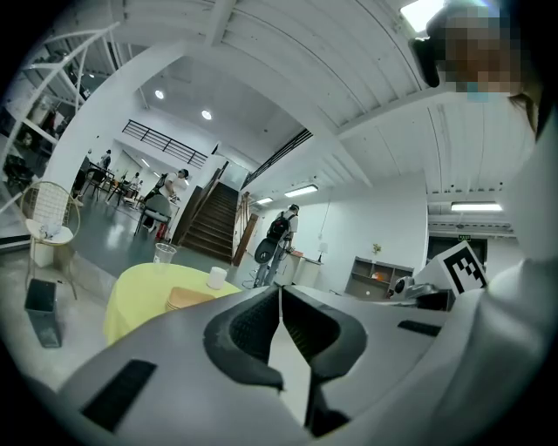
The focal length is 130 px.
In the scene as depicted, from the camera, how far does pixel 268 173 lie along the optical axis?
3464 millimetres

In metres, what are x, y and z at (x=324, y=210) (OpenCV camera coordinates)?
(1.090, -0.288, 2.989)

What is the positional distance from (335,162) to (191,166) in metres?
6.274

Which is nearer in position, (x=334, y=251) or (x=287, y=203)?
(x=334, y=251)

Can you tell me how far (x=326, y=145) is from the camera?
167.7cm

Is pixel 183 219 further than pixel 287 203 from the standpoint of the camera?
No

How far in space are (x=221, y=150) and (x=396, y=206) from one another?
8.459m

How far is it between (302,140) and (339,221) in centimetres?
204.0

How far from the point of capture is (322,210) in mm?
3062

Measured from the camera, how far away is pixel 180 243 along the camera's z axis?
7.535ft

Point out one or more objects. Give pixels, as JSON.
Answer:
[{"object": "backpack", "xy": [277, 235]}]

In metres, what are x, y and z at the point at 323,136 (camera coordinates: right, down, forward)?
(0.606, -1.177, 1.553)

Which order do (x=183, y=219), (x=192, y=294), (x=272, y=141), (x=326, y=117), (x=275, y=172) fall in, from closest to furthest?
(x=192, y=294), (x=326, y=117), (x=183, y=219), (x=275, y=172), (x=272, y=141)

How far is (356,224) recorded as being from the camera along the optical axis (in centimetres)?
217.8

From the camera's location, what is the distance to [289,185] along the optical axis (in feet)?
12.489

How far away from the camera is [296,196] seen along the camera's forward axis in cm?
431.1

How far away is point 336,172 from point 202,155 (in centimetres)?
636.4

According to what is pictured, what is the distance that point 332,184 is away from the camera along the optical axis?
2.928 metres
